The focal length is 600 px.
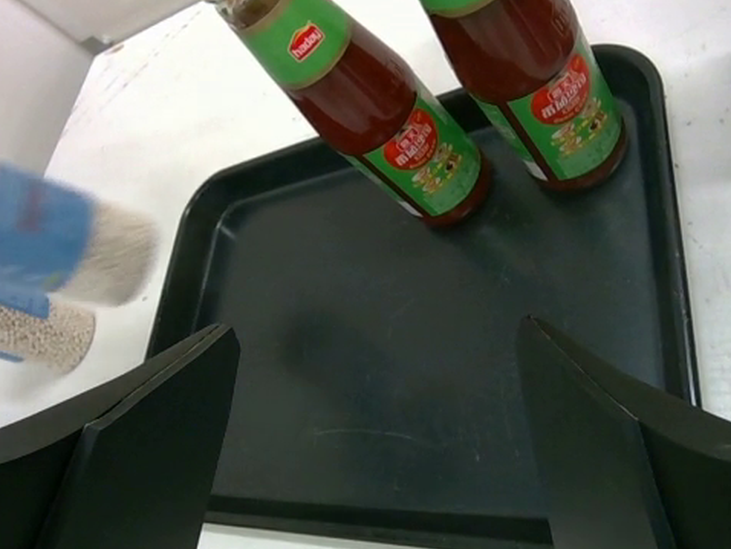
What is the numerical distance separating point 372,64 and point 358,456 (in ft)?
0.635

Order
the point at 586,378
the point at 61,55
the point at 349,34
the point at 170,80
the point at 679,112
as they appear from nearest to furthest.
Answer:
1. the point at 586,378
2. the point at 349,34
3. the point at 679,112
4. the point at 170,80
5. the point at 61,55

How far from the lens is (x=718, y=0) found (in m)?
0.291

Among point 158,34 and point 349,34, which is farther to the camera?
point 158,34

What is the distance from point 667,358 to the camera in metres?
0.241

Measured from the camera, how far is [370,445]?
0.314 metres

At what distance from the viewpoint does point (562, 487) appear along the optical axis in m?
0.111

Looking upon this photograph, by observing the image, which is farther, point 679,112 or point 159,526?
point 679,112

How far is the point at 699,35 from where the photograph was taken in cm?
29.0

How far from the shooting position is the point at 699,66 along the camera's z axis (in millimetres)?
284

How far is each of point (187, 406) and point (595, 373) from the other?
3.00 inches

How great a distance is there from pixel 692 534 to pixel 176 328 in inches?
16.06

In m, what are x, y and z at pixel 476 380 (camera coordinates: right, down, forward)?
(0.054, 0.051, 0.292)

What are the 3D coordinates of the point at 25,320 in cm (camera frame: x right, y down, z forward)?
(-26.3, 3.5, 47.6)

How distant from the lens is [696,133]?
0.273 m

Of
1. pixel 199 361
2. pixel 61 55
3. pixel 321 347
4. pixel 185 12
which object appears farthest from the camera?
pixel 61 55

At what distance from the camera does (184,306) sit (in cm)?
44.0

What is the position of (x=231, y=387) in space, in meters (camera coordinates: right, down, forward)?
(-0.032, 0.027, 0.148)

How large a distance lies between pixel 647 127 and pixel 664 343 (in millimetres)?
105

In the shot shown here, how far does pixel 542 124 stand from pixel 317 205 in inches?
7.70

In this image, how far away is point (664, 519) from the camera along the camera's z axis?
0.068 m

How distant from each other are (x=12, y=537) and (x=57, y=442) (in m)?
0.014

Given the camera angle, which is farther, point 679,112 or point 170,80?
point 170,80
